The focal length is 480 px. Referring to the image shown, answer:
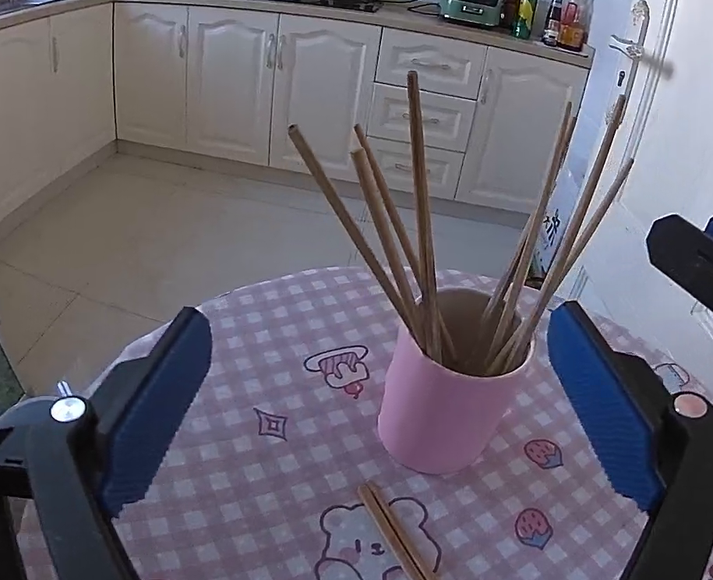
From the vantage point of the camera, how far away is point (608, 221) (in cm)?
80.0

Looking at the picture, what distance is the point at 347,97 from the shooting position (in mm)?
1762

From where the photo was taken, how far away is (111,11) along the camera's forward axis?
163.0 cm

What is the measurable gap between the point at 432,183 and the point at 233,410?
1.73 metres

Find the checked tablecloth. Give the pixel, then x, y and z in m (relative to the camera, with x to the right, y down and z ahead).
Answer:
[236, 486], at (-0.078, 0.132, 0.293)

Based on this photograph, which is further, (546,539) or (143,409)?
(546,539)

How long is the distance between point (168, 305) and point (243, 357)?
43.74 inches

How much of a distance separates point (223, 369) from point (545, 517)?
26.1 cm

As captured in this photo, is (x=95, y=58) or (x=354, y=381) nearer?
(x=354, y=381)

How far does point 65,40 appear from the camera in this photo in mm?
1425

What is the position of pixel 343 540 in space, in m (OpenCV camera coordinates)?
(-0.010, 0.159, 0.272)

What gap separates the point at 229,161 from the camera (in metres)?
2.02

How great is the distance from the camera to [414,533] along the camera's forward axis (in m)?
0.28

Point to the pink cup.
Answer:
[438,412]

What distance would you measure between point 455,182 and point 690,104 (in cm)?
138.2

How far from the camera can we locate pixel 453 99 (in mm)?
1701

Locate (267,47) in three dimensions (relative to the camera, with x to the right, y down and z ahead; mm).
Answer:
(-358, -925, 1676)

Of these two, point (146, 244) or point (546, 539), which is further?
point (146, 244)

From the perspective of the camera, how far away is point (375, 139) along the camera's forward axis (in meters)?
1.86
